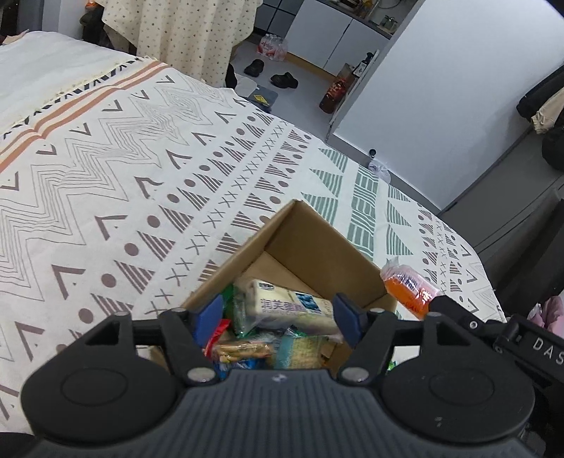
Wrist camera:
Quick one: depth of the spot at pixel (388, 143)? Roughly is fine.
137 centimetres
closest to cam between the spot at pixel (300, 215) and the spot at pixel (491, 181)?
The spot at pixel (300, 215)
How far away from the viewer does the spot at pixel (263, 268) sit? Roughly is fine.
31 centimetres
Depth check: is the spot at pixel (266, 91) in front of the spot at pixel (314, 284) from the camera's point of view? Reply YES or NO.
NO
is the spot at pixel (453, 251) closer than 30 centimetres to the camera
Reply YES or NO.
NO
